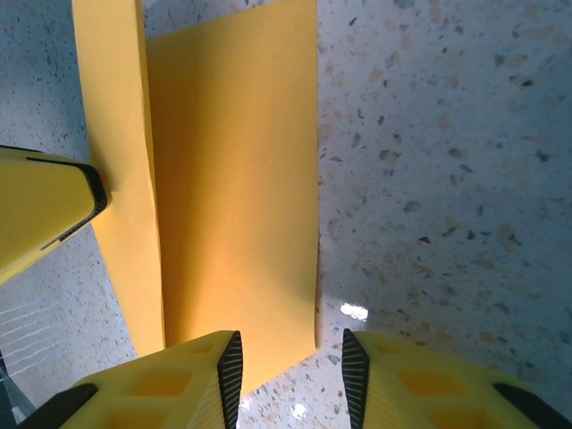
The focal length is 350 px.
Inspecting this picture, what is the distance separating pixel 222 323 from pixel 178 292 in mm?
25

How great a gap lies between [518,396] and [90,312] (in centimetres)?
24.9

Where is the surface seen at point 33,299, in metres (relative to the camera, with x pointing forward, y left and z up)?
(0.329, 0.241, -0.078)

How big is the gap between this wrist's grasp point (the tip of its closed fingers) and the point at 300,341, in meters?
0.021

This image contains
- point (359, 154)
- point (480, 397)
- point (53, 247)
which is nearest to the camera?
point (480, 397)

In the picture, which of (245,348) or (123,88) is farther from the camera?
(245,348)

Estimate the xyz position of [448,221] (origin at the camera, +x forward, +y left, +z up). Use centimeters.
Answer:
(7.6, -3.5, -0.1)

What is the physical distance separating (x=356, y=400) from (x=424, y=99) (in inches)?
2.68

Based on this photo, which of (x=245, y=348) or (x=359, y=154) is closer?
(x=359, y=154)

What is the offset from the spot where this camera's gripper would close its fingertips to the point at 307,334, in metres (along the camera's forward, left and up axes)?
(0.017, -0.005, -0.002)

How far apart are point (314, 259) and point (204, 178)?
0.161 feet

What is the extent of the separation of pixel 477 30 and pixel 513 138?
0.021 m

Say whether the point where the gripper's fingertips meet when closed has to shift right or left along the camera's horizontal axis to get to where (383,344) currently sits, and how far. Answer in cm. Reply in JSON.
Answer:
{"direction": "right", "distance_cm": 2.1}

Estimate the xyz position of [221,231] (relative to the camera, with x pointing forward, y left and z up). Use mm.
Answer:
(122, 23, -4)

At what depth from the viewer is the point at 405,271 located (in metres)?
0.085

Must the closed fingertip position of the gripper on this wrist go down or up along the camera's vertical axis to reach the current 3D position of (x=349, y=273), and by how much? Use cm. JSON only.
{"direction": "up", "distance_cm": 1.9}

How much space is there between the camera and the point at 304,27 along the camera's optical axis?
0.086 metres

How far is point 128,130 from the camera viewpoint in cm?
9.9

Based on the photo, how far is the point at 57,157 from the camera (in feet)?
0.398

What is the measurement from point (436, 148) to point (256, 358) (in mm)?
97

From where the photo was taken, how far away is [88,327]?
0.246 meters

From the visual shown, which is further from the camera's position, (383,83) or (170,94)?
(170,94)

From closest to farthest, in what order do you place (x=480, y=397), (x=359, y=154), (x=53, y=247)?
(x=480, y=397) → (x=359, y=154) → (x=53, y=247)

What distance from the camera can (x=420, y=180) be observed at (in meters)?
0.077

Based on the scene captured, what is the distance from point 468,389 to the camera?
0.061 meters

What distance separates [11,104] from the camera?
0.235 meters

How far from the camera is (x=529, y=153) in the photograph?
6.4 centimetres
